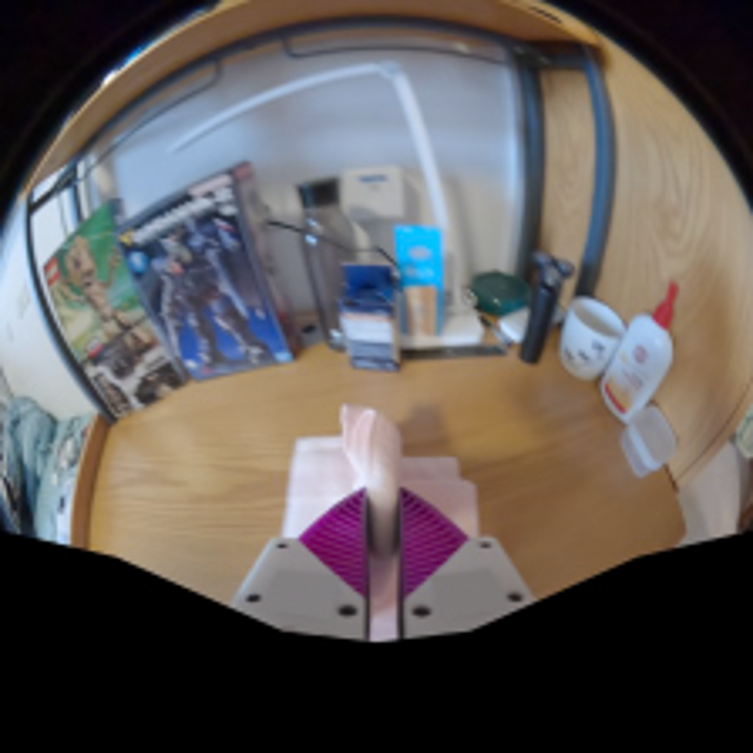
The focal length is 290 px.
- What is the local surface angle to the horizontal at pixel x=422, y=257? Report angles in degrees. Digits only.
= 89
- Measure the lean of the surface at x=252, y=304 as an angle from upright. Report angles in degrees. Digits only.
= 3
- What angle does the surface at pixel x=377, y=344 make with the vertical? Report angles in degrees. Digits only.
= 3
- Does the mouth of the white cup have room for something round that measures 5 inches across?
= No
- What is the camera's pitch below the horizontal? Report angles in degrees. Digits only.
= 46
